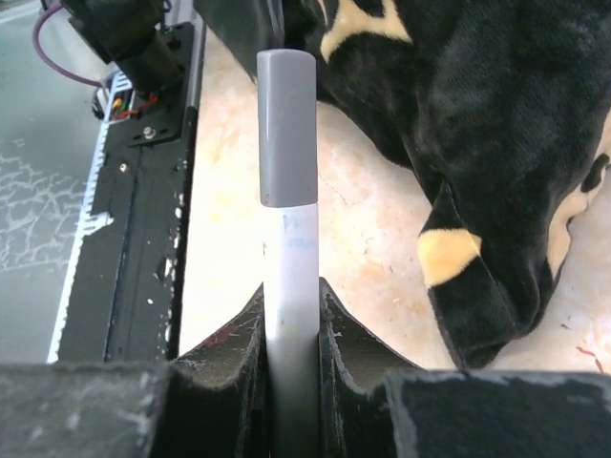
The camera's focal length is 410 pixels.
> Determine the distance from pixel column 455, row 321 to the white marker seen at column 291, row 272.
8.5 in
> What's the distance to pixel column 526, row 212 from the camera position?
9.2 in
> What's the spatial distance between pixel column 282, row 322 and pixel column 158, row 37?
18.9 in
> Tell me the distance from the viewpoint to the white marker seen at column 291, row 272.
3.4 in
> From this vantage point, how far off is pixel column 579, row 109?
8.5 in
